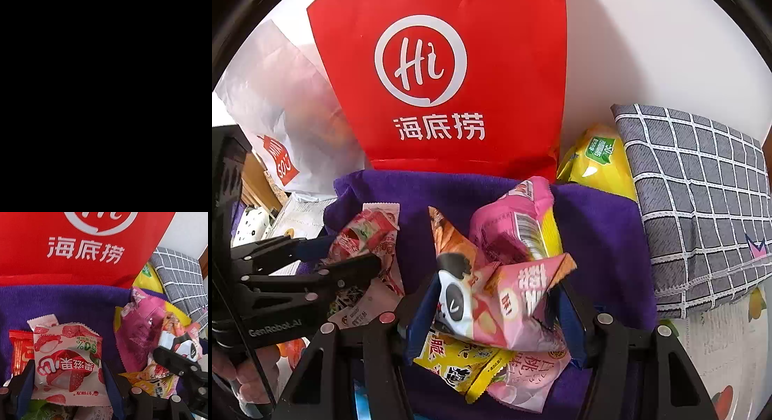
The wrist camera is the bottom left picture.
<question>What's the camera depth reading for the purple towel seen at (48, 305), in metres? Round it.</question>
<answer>0.18</answer>
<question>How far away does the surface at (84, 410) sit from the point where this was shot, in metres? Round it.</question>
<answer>0.10</answer>
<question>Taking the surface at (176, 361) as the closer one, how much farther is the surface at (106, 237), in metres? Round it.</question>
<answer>0.03</answer>
